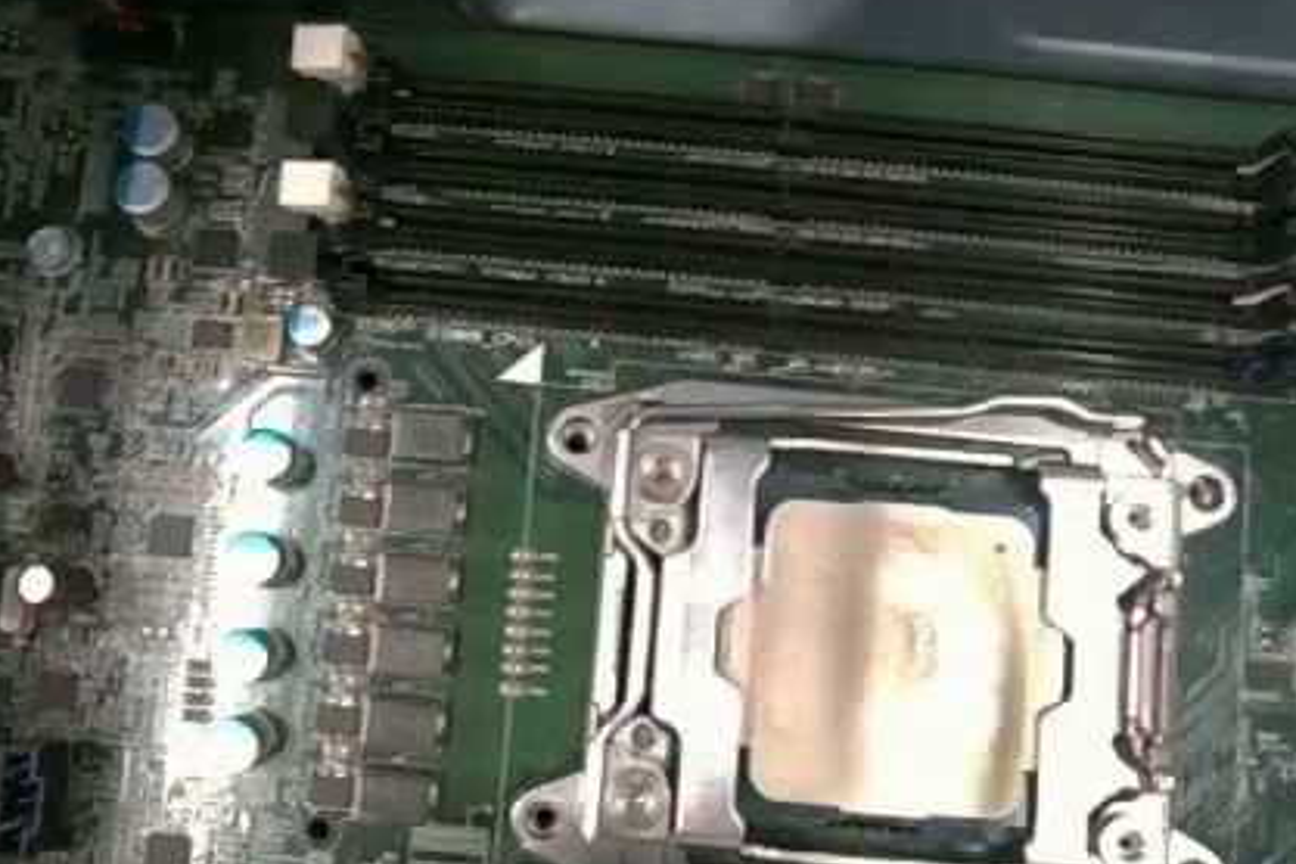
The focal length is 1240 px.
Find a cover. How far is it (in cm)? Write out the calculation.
Location: (660, 613)
Opposite edges: (599, 649), (1173, 673)
Span in pixels = √((1173 - 599)² + (673 - 649)²) = 575 px
True span ≈ 8.2 cm
Distance = focal length × true span / span in pixels = 1240 × 8.2 / 575 = 17.7 cm
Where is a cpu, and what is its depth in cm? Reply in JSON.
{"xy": [893, 651], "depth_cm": 17.3}
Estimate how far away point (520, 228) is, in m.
0.184
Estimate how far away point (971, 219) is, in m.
0.185
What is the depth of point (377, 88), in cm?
17.9
